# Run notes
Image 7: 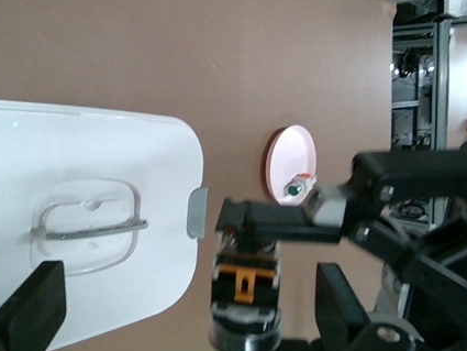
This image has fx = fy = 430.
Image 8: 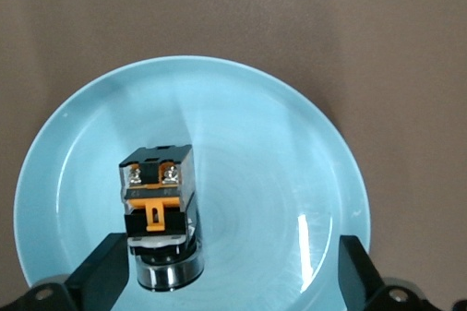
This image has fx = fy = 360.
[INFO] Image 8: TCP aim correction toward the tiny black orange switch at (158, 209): 4 cm to the left and 2 cm up.
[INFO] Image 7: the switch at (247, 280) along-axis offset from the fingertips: 11 cm.
